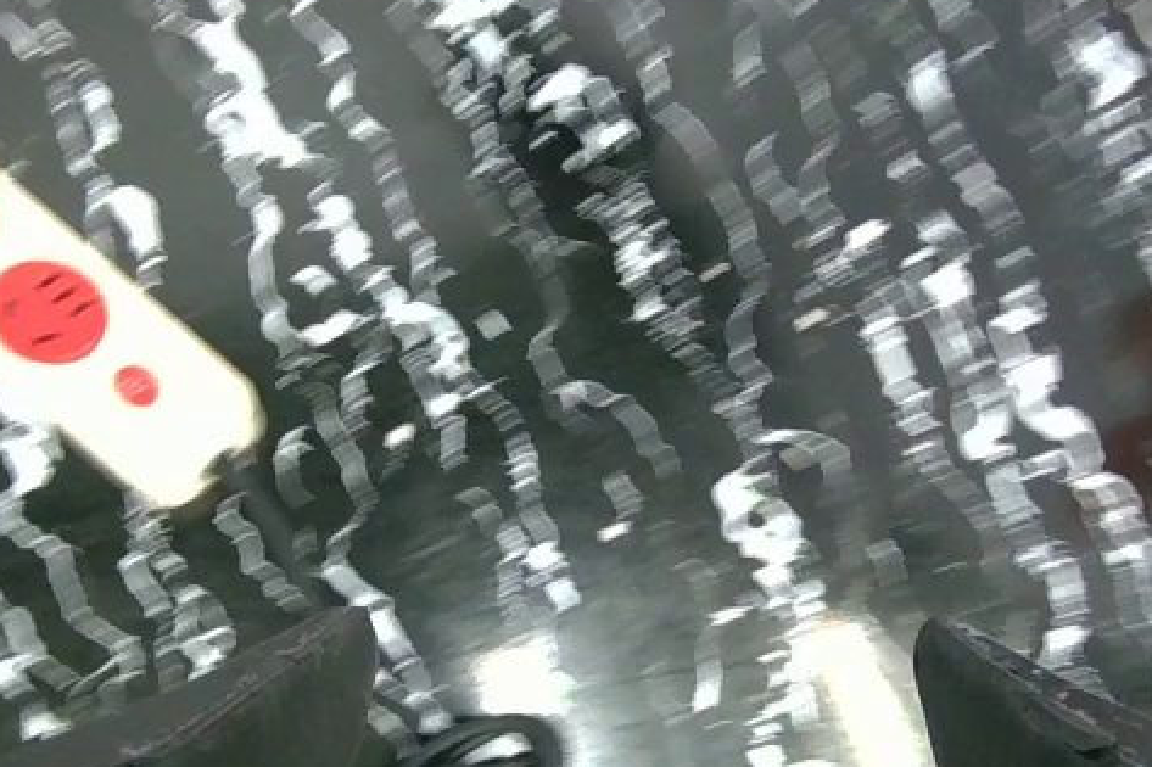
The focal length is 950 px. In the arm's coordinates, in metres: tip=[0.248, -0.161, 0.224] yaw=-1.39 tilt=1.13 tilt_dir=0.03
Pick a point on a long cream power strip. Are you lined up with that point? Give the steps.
Long cream power strip: at (3, 278)
Going straight down, the gripper lands at: (466, 698)
Offset right in the image ≈ -0.158 m
Offset up in the image ≈ 0.124 m
Image right, in the arm's axes = (cos(yaw), sin(yaw)) = (cos(-1.39), sin(-1.39)) = (0.180, -0.984)
Image up, in the arm's axes = (-sin(yaw), cos(yaw)) = (0.984, 0.180)
Move = offset right × image right + offset up × image up = -0.158 × (0.180, -0.984) + 0.124 × (0.984, 0.180) = (0.094, 0.178) m
Target = tip + move = (0.248, -0.161) + (0.094, 0.178) = (0.342, 0.017) m
Distance to move = √(0.094² + 0.178²) = 0.201 m
Lined up (within 0.02 m)? 0.201 ≥ 0.02, so no
